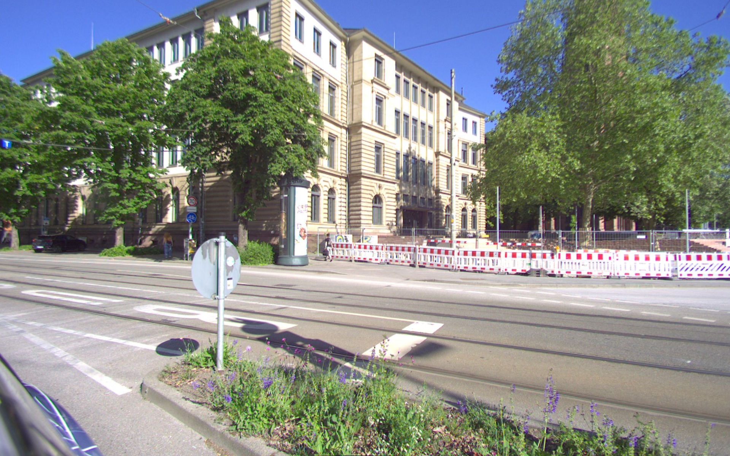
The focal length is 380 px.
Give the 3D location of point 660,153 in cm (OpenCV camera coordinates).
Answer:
(1996, -471, 2511)

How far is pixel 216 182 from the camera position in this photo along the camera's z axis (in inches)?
1170

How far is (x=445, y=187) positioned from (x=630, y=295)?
36857 millimetres

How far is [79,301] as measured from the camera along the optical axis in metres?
8.64

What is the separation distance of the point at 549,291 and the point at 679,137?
66.1 ft

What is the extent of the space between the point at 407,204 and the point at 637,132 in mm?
21443

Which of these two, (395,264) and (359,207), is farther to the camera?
(359,207)

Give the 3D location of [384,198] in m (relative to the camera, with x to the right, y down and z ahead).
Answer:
(2.48, -2.67, 36.61)

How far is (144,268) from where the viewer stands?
18.5 meters

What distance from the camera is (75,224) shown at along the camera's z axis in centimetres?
3967

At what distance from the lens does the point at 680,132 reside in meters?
24.6

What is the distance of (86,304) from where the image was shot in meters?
8.30

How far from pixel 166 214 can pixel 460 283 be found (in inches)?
1124

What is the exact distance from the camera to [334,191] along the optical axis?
3366 centimetres

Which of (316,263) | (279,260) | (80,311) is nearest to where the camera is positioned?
(80,311)

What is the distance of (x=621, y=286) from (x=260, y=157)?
16.8 metres

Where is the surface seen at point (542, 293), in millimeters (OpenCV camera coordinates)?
(5243, 1856, 10877)

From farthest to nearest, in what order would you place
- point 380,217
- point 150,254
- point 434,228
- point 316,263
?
point 434,228
point 380,217
point 150,254
point 316,263

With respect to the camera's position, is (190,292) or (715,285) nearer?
(190,292)

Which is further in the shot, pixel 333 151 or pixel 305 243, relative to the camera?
pixel 333 151

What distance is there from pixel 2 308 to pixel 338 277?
998 cm

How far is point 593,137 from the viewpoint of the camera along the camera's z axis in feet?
87.1

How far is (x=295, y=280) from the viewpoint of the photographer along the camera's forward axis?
13.7 m
